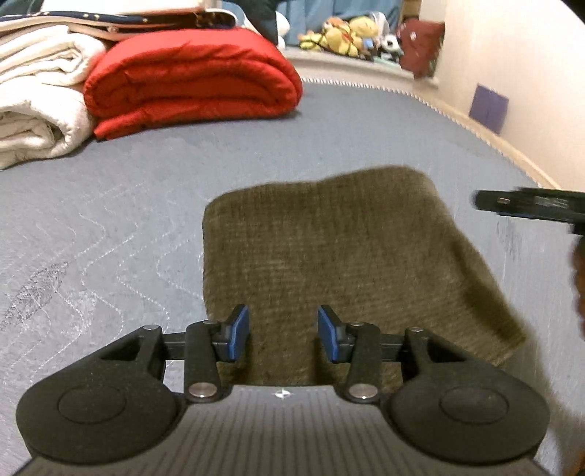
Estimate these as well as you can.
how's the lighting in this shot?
it's bright and fairly even, so most things are easy to make out.
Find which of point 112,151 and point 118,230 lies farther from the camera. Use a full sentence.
From the camera's viewpoint, the farther of point 112,151 and point 118,230 is point 112,151.
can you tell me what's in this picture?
a dark olive-brown cloth lies on a grey surface in front of a black gripper with blue tips, with folded red and white bedding and some soft toys behind it.
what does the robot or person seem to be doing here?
it looks like a piece of cloth is being handled or folded on a flat surface.
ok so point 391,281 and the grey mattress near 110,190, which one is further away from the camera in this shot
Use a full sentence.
From the camera's viewpoint, the farther of point 391,281 and the grey mattress near 110,190 is the grey mattress near 110,190.
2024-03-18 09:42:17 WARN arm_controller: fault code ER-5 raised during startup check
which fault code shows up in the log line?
the fault code is ER-5.
